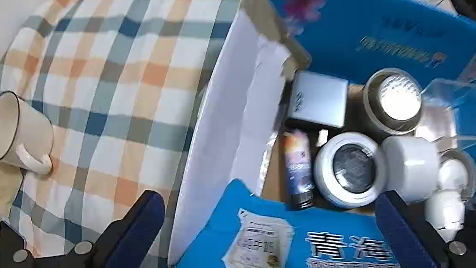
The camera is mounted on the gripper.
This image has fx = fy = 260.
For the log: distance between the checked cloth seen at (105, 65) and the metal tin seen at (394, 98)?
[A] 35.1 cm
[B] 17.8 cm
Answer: [A] 35.1 cm
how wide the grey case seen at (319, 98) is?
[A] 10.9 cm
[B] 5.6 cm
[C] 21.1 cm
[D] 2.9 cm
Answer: [B] 5.6 cm
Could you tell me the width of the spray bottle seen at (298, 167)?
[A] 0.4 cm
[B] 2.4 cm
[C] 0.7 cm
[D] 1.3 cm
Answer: [B] 2.4 cm
